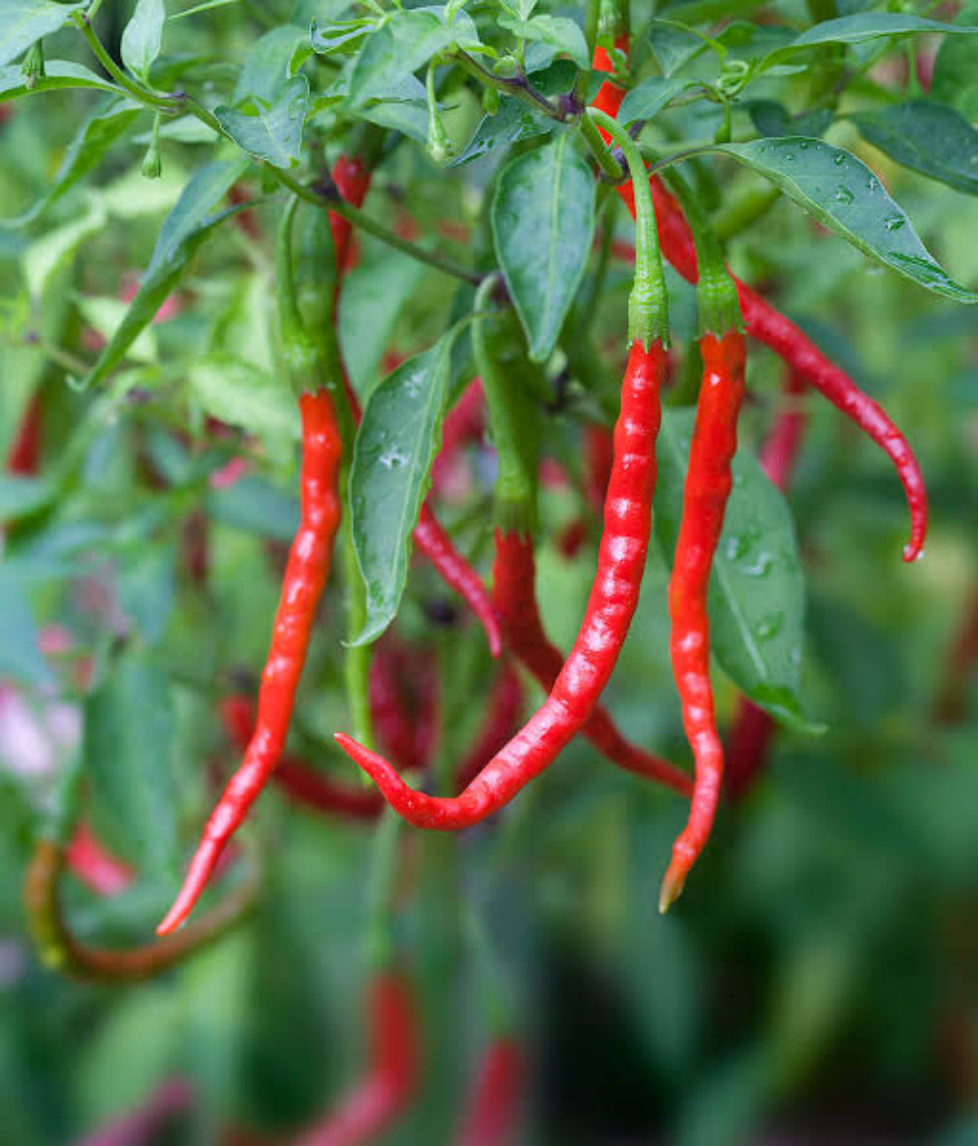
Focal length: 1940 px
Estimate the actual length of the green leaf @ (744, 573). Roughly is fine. about 6 cm
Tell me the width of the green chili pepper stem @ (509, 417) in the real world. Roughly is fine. about 1 cm
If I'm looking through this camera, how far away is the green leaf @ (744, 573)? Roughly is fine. about 37 cm
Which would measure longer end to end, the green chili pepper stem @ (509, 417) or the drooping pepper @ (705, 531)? the drooping pepper
